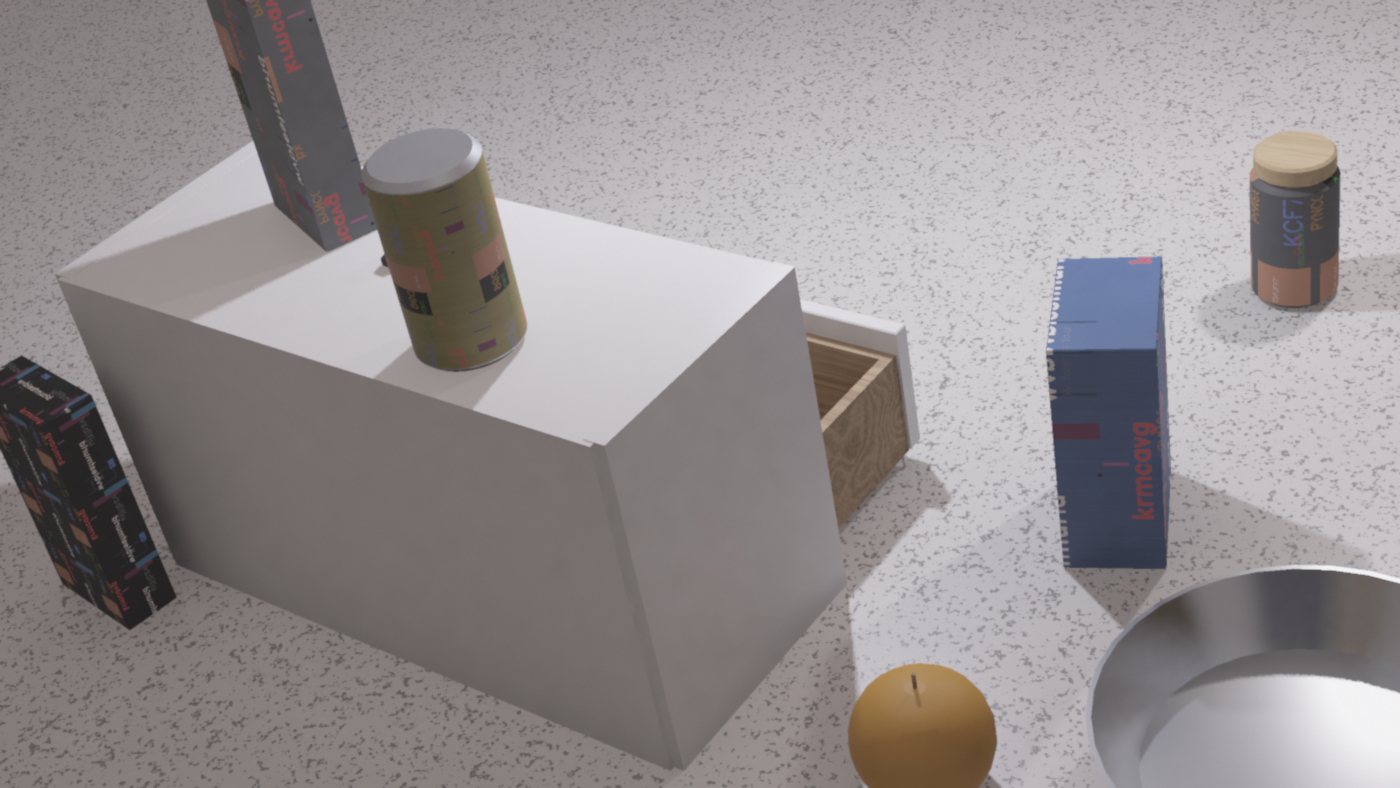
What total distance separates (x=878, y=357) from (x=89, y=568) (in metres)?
0.550

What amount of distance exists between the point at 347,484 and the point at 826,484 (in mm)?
292

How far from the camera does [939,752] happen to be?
1.079 m

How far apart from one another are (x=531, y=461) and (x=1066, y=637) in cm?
35.7

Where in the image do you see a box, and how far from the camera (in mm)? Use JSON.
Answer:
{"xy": [79, 494], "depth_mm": 1311}

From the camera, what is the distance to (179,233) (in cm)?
131.1

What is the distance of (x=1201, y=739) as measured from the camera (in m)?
1.129

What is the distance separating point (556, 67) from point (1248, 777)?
1.116 m

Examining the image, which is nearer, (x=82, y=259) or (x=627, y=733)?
(x=627, y=733)

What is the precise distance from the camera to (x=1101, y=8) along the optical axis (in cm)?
188.6

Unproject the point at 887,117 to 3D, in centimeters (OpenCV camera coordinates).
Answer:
(16.6, -24.5, 178.4)

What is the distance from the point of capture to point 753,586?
119.7 cm

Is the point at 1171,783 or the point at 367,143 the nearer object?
the point at 1171,783

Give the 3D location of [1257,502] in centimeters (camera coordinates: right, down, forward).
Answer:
(35.6, 6.9, 128.8)

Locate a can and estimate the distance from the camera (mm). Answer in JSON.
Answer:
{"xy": [445, 248], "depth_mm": 1072}

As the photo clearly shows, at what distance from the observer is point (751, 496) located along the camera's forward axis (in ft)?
3.844

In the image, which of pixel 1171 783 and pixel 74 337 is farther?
pixel 74 337

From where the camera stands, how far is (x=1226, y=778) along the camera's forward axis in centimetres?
110.3

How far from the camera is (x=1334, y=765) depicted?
109.8 cm
